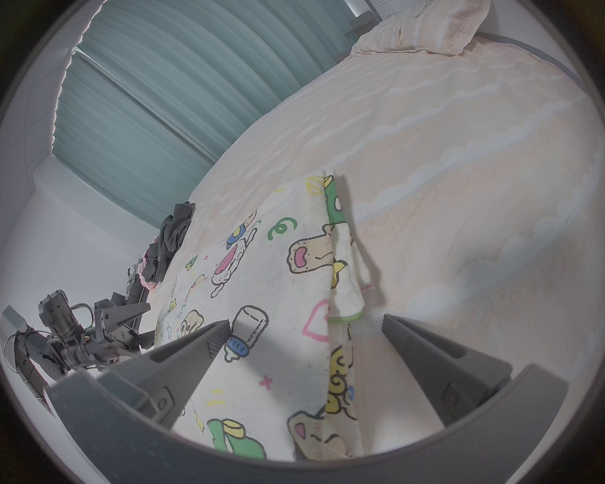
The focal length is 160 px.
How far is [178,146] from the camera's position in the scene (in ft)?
3.918

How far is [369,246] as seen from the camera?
0.098 m

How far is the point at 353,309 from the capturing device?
0.073m

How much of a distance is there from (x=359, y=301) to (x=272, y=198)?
4.12 inches

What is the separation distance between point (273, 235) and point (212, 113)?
1.615 metres

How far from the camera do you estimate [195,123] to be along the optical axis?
1.078 m

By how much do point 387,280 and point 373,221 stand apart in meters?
0.041

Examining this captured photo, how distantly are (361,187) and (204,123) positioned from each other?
1.663 meters

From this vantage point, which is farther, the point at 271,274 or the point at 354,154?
the point at 354,154

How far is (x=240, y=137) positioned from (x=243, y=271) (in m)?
1.222

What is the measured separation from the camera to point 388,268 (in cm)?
8.5

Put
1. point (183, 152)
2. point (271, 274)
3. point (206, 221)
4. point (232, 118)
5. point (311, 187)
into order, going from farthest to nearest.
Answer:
point (183, 152) > point (232, 118) > point (206, 221) > point (311, 187) > point (271, 274)

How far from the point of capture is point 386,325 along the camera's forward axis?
0.068 m

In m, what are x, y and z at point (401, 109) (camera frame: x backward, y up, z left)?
(-0.136, 0.152, -0.114)

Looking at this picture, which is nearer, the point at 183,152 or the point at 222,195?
the point at 222,195

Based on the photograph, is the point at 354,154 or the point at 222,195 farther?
the point at 222,195

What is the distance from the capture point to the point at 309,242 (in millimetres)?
99

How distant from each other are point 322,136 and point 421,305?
0.235m

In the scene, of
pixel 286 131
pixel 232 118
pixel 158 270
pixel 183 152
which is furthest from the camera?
pixel 183 152

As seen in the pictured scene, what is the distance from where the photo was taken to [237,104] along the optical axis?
1036 millimetres

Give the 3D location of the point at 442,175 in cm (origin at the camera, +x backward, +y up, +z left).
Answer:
(-8.4, 4.6, -9.6)

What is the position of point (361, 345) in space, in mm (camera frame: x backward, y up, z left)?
(-74, -54, -31)

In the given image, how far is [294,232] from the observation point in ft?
0.349
